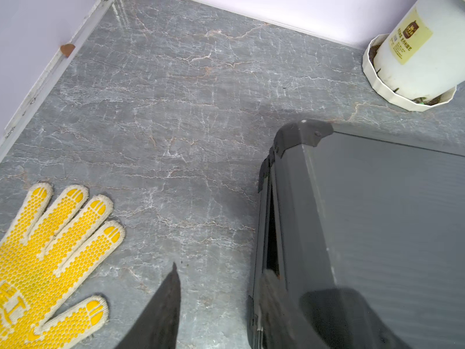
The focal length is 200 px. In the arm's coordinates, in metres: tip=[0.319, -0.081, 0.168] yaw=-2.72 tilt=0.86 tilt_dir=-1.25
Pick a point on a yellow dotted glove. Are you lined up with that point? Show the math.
Yellow dotted glove: at (26, 265)
Where the gripper would land if lowered straight down: (200, 268)
Gap right in the picture ~ -0.195 m
Gap up in the picture ~ 0.004 m
Picture right, in the arm's axes = (cos(yaw), sin(yaw)) = (cos(-2.72), sin(-2.72)) = (-0.912, -0.409)
Picture up, in the arm's axes = (-sin(yaw), cos(yaw)) = (0.409, -0.912)
Move = gap right * picture right + gap up * picture up = -0.195 * (-0.912, -0.409) + 0.004 * (0.409, -0.912) = (0.179, 0.076) m
Goal = tip + move = (0.319, -0.081) + (0.179, 0.076) = (0.498, -0.005) m
Length of the move = sqrt(0.179**2 + 0.076**2) = 0.194 m
Lined up (within 0.02 m)? 0.194 >= 0.02, so no
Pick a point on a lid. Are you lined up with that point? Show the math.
Lid: at (387, 226)
Where the gripper would land if lowered straight down: (200, 268)
Gap right in the picture ~ 0.134 m
Gap up in the picture ~ 0.031 m
Picture right, in the arm's axes = (cos(yaw), sin(yaw)) = (cos(-2.72), sin(-2.72)) = (-0.912, -0.409)
Picture up, in the arm's axes = (-sin(yaw), cos(yaw)) = (0.409, -0.912)
Move = gap right * picture right + gap up * picture up = 0.134 * (-0.912, -0.409) + 0.031 * (0.409, -0.912) = (-0.110, -0.083) m
Goal = tip + move = (0.319, -0.081) + (-0.110, -0.083) = (0.209, -0.164) m
Length of the move = sqrt((-0.110)**2 + (-0.083)**2) = 0.138 m
Lined up (within 0.02 m)? 0.138 >= 0.02, so no
